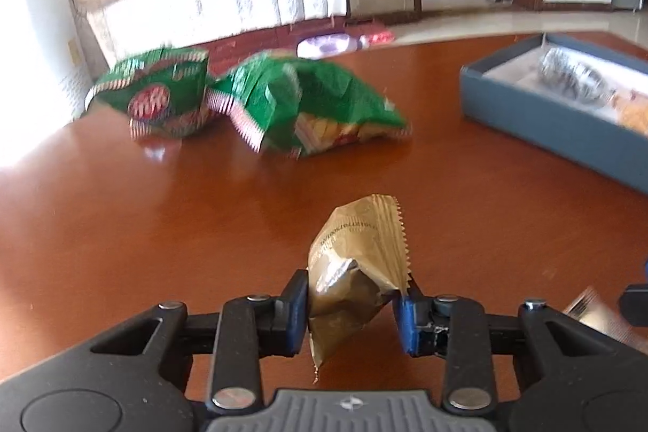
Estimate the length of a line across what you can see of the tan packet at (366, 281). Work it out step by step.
Physical size ≈ 3.3 cm
Edges: (309, 282), (408, 281)
Apparent size = √((408 - 309)² + (282 - 281)²) = 99 px
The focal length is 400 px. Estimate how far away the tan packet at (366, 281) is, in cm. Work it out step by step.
Depth = focal length × physical size / apparent size = 400 × 3.3 / 99 = 13.3 cm
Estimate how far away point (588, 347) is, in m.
0.07
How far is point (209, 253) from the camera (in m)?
0.22
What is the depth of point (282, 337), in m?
0.10
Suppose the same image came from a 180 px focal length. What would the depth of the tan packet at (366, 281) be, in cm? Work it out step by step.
Depth = focal length × physical size / apparent size = 180 × 3.3 / 99 = 6.0 cm
